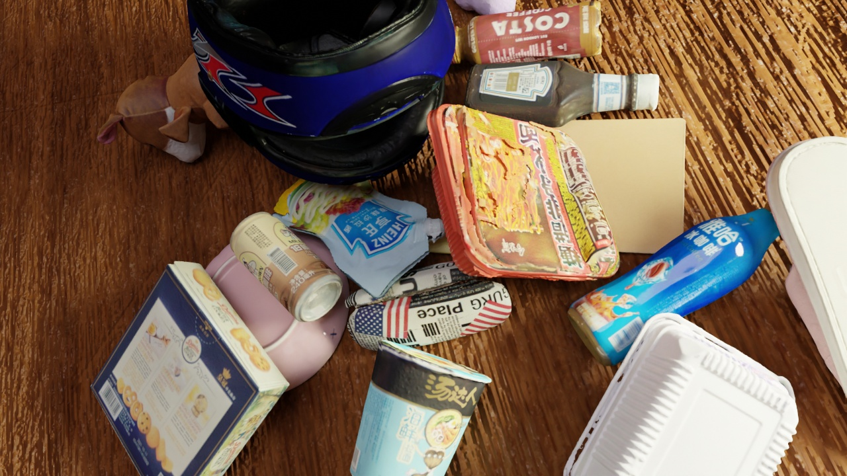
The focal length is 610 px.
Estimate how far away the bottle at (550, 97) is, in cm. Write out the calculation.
Opposite edges: (466, 94), (658, 94)
True size: about 20.3 cm
Apparent size = 658 - 466 = 192 px
Depth = focal length * true size / apparent size = 610 * 20.3 / 192 = 64.5 cm
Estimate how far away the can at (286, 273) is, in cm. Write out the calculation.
Opposite edges: (241, 221), (330, 310)
True size: about 12.6 cm
Apparent size = sqrt((330 - 241)^2 + (310 - 221)^2) = 126 px
Depth = focal length * true size / apparent size = 610 * 12.6 / 126 = 61.0 cm
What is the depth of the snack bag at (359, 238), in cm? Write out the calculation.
Opposite edges: (300, 180), (409, 270)
True size: about 14.8 cm
Apparent size = sqrt((409 - 300)^2 + (270 - 180)^2) = 141 px
Depth = focal length * true size / apparent size = 610 * 14.8 / 141 = 64.0 cm
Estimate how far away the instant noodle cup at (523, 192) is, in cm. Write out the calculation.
Opposite edges: (430, 113), (616, 271)
True size: about 22.4 cm
Apparent size = sqrt((616 - 430)^2 + (271 - 113)^2) = 244 px
Depth = focal length * true size / apparent size = 610 * 22.4 / 244 = 56.0 cm
